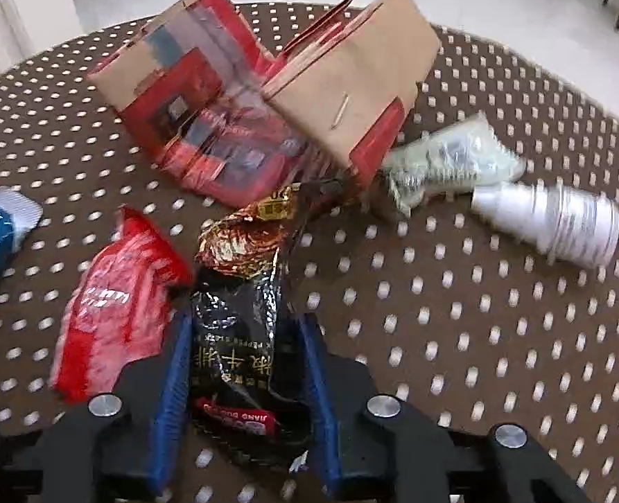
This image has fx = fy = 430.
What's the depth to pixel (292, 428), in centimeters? ~10.2 centimeters
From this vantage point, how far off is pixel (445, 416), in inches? ~4.4 inches
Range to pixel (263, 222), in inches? ~4.8 inches
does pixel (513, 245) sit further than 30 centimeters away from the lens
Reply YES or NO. NO
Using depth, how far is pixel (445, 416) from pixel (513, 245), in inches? ~2.6 inches
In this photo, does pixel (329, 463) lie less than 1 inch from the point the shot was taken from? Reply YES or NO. NO
